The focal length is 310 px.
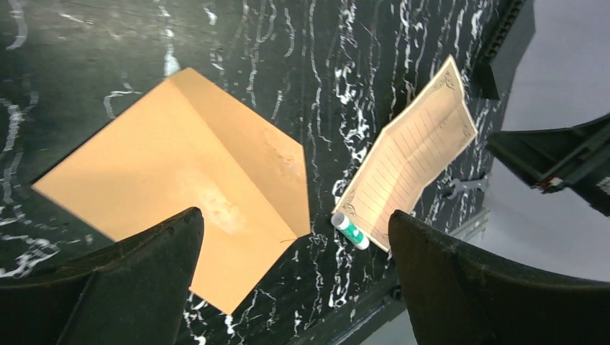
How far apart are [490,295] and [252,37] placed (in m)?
0.249

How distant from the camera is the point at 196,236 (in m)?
0.139

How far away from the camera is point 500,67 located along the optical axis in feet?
1.762

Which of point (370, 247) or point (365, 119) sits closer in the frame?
point (365, 119)

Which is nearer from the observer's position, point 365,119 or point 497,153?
point 365,119

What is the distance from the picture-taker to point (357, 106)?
14.46 inches

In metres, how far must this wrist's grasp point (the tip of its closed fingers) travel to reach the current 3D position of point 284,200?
0.171

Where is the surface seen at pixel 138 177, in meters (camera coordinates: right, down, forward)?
(-0.120, 0.002, 0.230)

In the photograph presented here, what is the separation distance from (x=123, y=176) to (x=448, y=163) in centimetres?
48.8

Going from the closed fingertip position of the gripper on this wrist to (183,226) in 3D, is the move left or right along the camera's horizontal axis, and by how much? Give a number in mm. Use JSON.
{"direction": "left", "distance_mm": 43}

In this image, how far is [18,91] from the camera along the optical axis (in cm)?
17.6

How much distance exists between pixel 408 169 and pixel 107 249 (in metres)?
0.452

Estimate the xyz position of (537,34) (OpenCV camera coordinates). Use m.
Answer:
(0.496, -0.293, 0.638)

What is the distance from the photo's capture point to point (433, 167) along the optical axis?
51.2 centimetres

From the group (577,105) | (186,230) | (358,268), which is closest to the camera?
(186,230)

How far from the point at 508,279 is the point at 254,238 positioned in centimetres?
27.4

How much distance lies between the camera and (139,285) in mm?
90

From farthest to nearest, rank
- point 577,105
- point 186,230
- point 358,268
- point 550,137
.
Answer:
point 577,105, point 358,268, point 550,137, point 186,230

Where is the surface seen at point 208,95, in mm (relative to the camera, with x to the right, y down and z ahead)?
(-70, -62, 239)

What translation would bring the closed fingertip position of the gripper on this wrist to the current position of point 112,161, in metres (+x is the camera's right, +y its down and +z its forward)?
(-0.129, -0.028, 0.067)

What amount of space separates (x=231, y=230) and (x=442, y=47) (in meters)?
0.391

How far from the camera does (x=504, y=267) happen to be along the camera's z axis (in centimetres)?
7.9

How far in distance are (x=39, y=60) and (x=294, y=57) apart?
0.189 metres

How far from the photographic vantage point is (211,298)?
308 mm

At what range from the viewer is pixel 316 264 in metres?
0.407

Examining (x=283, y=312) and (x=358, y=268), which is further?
(x=358, y=268)

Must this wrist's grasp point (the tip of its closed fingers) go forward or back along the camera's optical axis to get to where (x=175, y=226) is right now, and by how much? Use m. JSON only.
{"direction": "back", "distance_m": 0.033}
